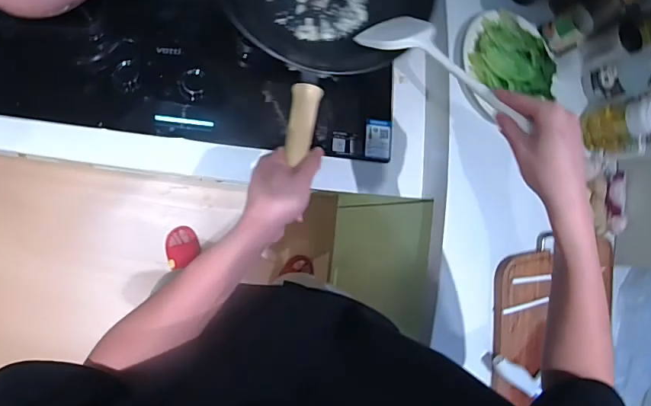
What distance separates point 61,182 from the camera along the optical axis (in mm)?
1246

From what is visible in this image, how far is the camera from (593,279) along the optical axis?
0.404 meters

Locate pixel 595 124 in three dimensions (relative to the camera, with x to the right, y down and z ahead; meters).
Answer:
(0.537, -0.129, 0.809)

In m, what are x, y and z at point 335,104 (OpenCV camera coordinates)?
(0.019, -0.163, 0.781)

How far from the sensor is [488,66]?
2.300ft

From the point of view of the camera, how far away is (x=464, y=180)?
74.2cm

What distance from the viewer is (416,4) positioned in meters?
0.617

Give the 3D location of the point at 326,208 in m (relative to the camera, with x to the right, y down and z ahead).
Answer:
(0.005, 0.017, 1.479)

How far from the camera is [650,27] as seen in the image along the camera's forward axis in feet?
2.450

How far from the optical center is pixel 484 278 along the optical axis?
0.752 m

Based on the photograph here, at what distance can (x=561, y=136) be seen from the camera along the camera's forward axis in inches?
15.95

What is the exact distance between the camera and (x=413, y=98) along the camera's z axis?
31.40 inches
